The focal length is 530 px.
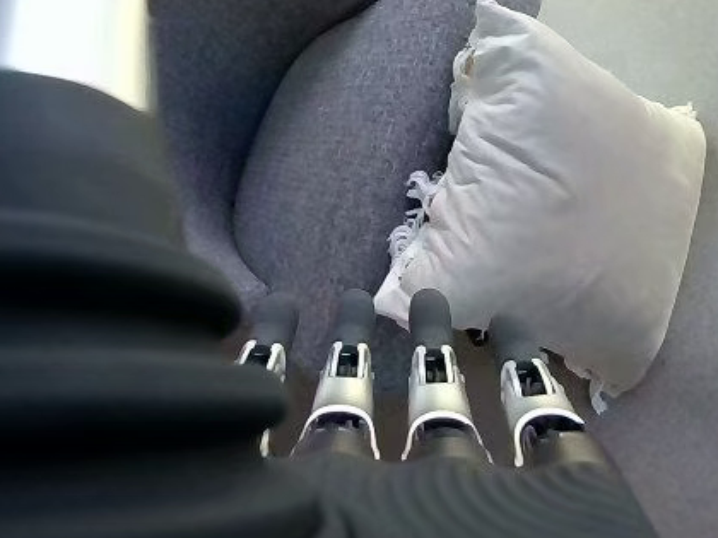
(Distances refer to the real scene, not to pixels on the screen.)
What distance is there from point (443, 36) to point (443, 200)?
0.223m

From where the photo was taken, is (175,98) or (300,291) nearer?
(300,291)

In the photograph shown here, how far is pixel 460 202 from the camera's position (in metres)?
0.576

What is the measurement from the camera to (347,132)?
717 millimetres

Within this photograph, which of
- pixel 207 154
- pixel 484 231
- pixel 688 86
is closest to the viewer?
pixel 484 231

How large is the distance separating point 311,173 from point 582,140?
37.5 cm

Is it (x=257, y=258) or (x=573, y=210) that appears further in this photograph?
(x=257, y=258)

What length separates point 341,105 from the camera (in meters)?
0.762

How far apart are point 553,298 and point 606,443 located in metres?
0.271

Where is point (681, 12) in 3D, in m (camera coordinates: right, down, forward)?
(0.515, -0.411, 0.810)

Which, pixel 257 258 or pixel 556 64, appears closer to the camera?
pixel 556 64

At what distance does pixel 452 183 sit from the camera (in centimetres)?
59.1

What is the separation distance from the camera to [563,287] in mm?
603

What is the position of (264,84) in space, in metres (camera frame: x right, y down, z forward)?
(-0.203, -0.389, 1.086)

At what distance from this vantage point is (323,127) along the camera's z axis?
78.6 centimetres

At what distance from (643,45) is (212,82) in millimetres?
801

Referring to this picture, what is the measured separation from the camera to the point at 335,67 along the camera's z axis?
0.820 metres

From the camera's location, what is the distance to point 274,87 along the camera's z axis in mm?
1095

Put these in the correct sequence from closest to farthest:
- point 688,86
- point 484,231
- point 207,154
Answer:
point 484,231, point 688,86, point 207,154

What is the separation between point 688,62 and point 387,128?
0.507m

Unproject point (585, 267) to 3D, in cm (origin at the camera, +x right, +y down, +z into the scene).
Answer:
(25.4, -0.3, 60.4)

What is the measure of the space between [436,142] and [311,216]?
20.0 cm

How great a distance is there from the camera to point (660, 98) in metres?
0.808
